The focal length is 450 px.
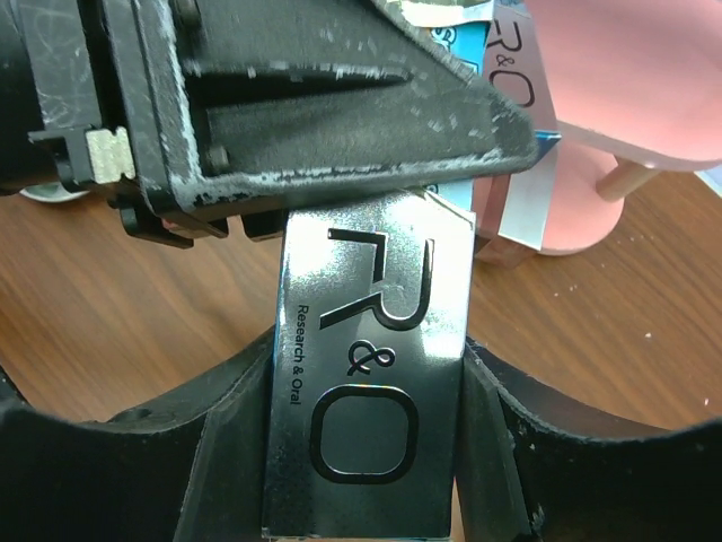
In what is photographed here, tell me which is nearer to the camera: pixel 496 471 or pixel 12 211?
pixel 496 471

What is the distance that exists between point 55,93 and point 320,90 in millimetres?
49

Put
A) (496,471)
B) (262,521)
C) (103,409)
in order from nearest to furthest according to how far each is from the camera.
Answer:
(496,471) → (262,521) → (103,409)

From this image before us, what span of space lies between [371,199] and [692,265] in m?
0.54

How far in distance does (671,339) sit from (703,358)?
3.9 cm

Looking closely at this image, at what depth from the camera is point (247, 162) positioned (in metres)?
0.09

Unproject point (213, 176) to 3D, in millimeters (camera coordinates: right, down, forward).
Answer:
(-29, -19, 82)

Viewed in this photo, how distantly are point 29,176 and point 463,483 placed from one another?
137 millimetres

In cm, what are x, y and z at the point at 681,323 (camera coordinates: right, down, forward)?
(33.9, 5.0, 47.7)

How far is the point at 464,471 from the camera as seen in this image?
0.383 ft

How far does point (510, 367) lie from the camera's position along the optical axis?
0.344 feet

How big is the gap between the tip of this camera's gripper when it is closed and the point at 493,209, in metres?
0.29

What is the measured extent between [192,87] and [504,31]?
0.22m

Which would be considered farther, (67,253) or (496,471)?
(67,253)

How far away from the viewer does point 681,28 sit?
333mm

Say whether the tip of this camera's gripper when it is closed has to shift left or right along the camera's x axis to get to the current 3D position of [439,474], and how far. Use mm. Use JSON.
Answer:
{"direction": "right", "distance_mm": 18}

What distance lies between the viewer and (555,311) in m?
0.46

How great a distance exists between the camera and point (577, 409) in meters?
0.08

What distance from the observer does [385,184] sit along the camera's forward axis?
101 mm

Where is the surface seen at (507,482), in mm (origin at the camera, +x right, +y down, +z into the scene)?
(25, 37, 79)

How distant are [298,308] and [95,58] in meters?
0.06

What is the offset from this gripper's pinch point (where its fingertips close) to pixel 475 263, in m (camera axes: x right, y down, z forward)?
(0.111, -0.033, 0.312)

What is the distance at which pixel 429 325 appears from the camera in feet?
0.36

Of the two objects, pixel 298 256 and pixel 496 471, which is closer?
pixel 496 471

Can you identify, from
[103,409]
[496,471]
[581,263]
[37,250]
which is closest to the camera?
[496,471]

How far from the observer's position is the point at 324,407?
107 mm

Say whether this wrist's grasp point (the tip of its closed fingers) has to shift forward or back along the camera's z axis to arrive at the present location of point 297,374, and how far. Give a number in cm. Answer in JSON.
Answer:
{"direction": "back", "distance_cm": 4.3}
